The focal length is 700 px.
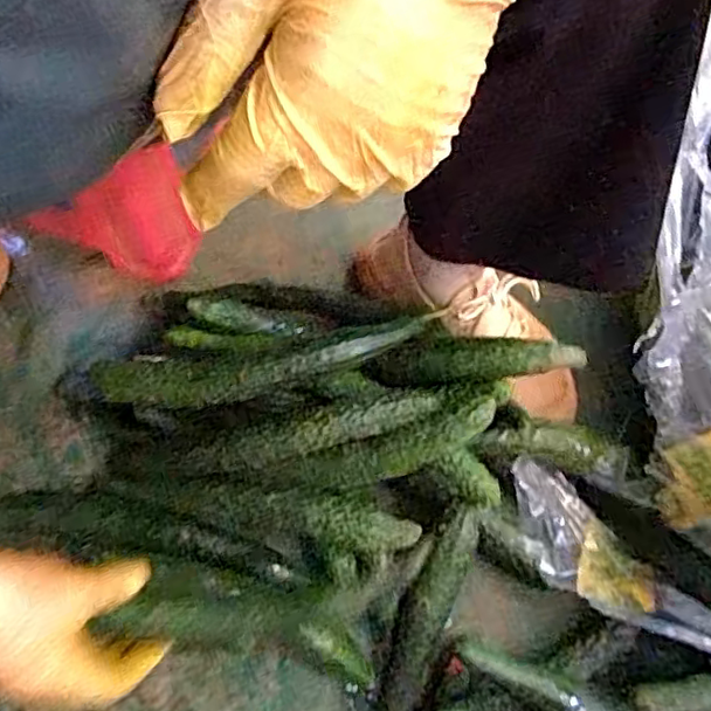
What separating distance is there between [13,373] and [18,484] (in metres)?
0.109

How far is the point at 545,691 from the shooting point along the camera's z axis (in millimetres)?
481

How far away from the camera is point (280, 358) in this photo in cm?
54.4

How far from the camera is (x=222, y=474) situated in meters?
0.592

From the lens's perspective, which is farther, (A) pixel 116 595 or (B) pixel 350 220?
(B) pixel 350 220

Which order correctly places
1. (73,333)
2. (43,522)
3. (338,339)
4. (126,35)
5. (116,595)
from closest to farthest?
(126,35), (116,595), (338,339), (43,522), (73,333)

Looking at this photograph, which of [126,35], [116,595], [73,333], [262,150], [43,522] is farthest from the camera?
[73,333]

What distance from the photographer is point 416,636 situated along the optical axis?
569mm

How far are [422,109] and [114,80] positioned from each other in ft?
0.309

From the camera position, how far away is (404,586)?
58.1cm

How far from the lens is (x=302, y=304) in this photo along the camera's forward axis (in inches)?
25.49

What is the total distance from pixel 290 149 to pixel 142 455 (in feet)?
1.550

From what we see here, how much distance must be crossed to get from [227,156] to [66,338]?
517 mm

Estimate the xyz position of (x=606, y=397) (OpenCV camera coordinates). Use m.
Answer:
(0.238, 0.038, 0.668)

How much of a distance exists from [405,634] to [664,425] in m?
0.260

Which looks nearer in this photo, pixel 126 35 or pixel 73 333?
pixel 126 35

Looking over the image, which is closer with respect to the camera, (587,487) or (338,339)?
(338,339)

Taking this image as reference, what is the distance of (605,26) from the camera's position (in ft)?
1.078

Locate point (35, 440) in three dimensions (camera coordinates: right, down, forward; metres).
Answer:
(-0.291, 0.076, 0.642)

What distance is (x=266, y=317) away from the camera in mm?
615

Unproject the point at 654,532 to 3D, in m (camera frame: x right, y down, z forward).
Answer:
(0.243, 0.143, 0.582)

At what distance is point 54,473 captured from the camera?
631 mm

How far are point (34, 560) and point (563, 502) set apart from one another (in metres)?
0.413
